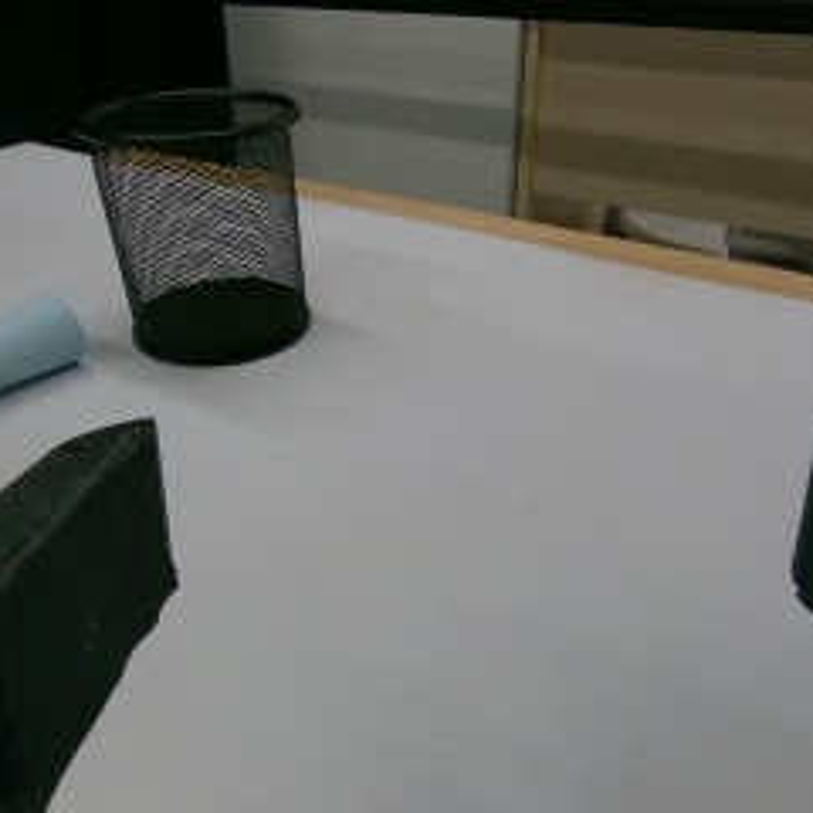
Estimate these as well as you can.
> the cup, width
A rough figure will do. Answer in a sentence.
The span of the cup from edge to edge is 7 cm.
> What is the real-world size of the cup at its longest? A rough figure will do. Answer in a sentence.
The longest visible dimension of the cup is 12 cm.
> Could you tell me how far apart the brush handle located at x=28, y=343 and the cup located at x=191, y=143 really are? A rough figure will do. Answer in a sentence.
The distance from the brush handle located at x=28, y=343 to the cup located at x=191, y=143 is 11 cm.
